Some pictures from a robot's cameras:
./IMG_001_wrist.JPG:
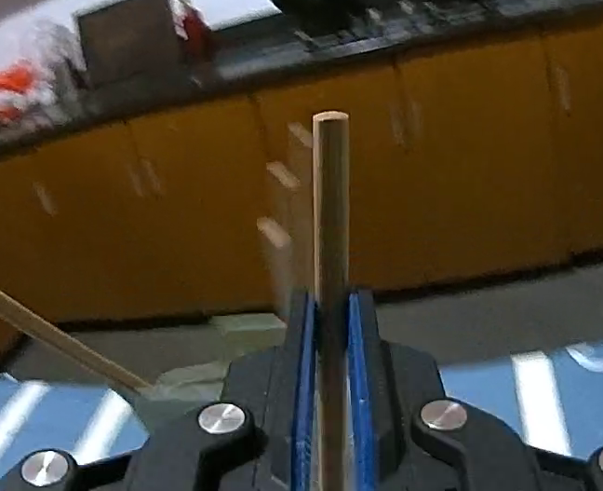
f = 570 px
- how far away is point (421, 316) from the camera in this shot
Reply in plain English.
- Depth: 1.59 m.
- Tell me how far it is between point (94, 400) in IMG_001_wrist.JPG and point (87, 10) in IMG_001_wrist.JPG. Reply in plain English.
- It's about 1.88 m.
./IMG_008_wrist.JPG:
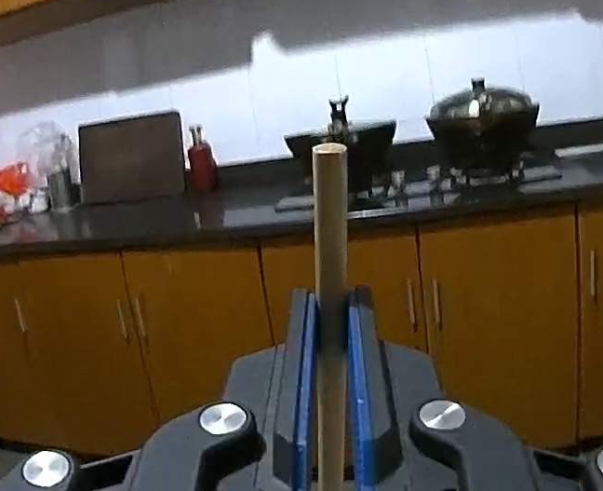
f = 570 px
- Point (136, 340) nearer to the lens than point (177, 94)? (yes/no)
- yes
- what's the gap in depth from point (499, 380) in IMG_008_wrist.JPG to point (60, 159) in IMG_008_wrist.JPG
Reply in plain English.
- Something like 0.66 m.
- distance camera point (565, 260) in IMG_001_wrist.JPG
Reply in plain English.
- The camera is 1.51 m from point (565, 260) in IMG_001_wrist.JPG.
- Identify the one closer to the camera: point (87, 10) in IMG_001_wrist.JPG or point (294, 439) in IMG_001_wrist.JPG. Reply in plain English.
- Going with point (294, 439) in IMG_001_wrist.JPG.
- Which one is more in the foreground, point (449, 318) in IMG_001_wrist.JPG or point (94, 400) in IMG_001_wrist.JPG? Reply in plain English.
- Point (94, 400) in IMG_001_wrist.JPG, I think.
